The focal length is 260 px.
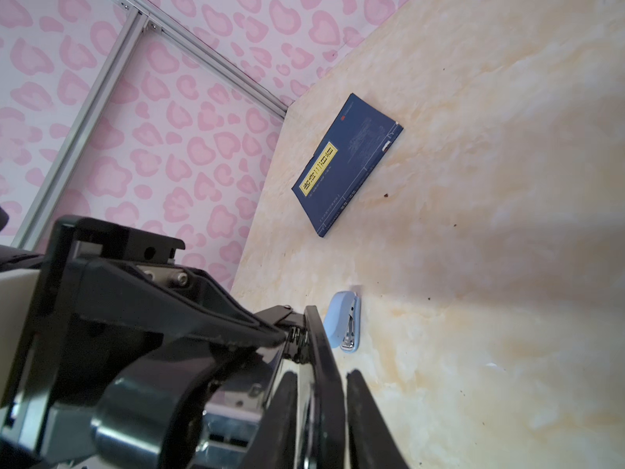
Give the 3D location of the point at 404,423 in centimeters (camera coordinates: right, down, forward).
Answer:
(7.9, 15.1, 22.3)

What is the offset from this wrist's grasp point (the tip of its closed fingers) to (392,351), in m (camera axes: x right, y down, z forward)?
(0.077, 0.056, 0.160)

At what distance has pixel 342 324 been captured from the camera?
0.28 meters

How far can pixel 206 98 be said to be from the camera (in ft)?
2.43

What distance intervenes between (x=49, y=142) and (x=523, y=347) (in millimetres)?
840

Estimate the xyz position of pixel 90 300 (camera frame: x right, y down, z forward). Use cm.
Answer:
(-8.7, 2.4, 10.5)

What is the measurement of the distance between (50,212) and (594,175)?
812 millimetres

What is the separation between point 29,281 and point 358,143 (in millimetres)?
369

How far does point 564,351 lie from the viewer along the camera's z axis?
0.16m

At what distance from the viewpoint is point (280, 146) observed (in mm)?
716

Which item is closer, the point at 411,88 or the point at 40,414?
the point at 40,414

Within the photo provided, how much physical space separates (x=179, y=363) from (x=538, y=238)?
235 mm

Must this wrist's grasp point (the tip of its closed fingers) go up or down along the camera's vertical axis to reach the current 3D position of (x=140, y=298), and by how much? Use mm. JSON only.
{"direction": "up", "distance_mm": 27}

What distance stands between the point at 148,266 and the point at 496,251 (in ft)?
0.79

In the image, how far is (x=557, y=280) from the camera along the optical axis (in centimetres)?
17.2

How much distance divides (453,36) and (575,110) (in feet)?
0.64

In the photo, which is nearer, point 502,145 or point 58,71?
point 502,145

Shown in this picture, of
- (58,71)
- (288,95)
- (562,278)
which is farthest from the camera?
(288,95)

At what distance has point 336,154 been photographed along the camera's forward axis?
0.43 meters

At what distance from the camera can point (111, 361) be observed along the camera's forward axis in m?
0.12

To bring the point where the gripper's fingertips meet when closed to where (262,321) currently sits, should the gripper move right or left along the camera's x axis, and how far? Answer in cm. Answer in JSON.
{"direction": "left", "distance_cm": 2.6}

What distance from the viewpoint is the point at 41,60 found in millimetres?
566

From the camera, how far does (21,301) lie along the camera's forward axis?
11.3cm

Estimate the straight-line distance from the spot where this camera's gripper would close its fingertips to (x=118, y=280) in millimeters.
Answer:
86

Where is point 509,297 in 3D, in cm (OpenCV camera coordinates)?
(14.6, 4.4, 19.0)

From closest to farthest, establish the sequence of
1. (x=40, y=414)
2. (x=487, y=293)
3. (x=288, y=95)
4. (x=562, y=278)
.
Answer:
(x=40, y=414) → (x=562, y=278) → (x=487, y=293) → (x=288, y=95)

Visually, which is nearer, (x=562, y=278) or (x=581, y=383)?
(x=581, y=383)
